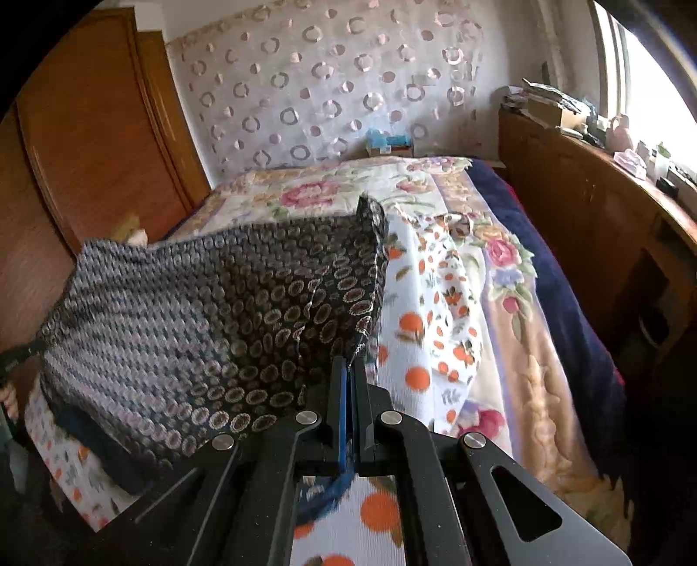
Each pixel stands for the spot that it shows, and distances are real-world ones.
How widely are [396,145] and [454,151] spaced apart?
0.429 m

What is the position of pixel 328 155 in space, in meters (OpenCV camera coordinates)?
(-0.138, -1.060, 1.825)

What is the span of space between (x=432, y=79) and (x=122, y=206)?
1.910m

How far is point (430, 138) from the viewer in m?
1.624

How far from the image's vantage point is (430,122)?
5.057 feet

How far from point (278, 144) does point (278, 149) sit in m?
0.045

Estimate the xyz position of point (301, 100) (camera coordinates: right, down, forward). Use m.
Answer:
(-0.320, -1.389, 1.519)

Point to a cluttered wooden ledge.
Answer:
(584, 183)

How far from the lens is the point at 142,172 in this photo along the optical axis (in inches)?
33.90

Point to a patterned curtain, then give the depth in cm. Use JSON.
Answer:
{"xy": [331, 87], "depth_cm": 144.4}

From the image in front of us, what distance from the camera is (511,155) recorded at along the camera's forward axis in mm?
1402

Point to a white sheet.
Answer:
(418, 348)

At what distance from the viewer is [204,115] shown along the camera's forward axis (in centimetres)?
156.6

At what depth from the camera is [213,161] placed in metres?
1.876

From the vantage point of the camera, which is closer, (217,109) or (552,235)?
(552,235)

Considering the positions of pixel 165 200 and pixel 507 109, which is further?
pixel 507 109

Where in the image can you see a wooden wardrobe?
[96, 139]

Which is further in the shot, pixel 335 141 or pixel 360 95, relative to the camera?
pixel 335 141

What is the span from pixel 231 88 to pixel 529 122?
2.024 m

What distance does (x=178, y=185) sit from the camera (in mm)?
1109

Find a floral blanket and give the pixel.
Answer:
(331,192)

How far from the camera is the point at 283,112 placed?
159.0 centimetres

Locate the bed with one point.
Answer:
[514,279]
